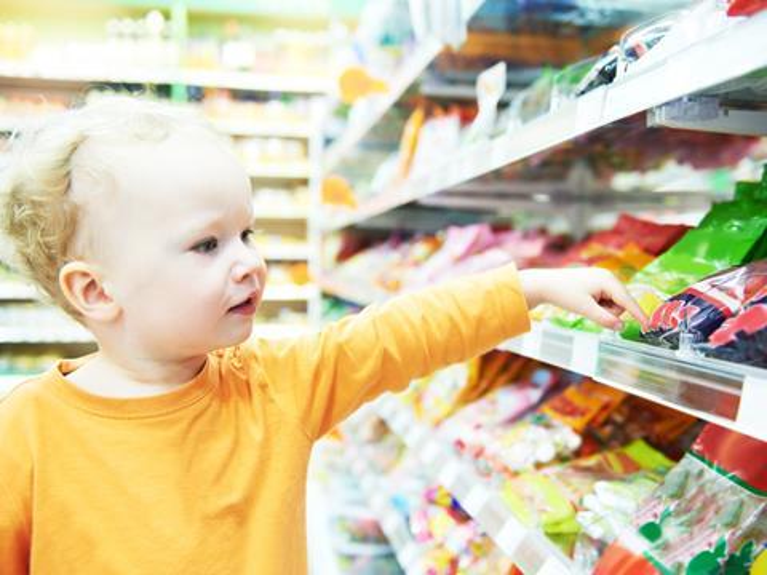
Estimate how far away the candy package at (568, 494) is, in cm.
126.1
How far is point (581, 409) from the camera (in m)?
1.434
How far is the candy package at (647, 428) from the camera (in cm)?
139.4
